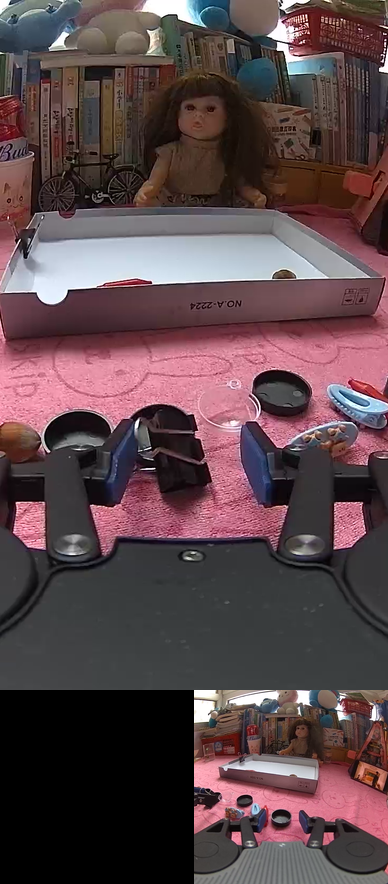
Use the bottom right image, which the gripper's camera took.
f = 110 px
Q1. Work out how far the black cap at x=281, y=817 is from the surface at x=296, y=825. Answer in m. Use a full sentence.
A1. Measured in 3D, the distance from the black cap at x=281, y=817 to the surface at x=296, y=825 is 0.03 metres.

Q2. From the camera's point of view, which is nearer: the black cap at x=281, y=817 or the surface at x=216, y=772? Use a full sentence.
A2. Of the black cap at x=281, y=817 and the surface at x=216, y=772, the lower depth value goes to the black cap at x=281, y=817.

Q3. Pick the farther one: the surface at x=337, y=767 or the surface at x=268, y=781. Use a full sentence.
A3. Comparing the surface at x=268, y=781 and the surface at x=337, y=767, the more distant object is the surface at x=337, y=767.

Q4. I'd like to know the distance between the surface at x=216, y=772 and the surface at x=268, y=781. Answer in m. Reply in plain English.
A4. Straight-line distance, the surface at x=216, y=772 to the surface at x=268, y=781: 0.24 metres.

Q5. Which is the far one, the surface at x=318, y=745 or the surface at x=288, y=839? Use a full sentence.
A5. Comparing how far the surface at x=318, y=745 and the surface at x=288, y=839 are from the camera, the farther is the surface at x=318, y=745.

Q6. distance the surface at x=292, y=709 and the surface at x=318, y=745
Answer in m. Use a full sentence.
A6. A straight line from the surface at x=292, y=709 to the surface at x=318, y=745 would be 0.29 metres long.

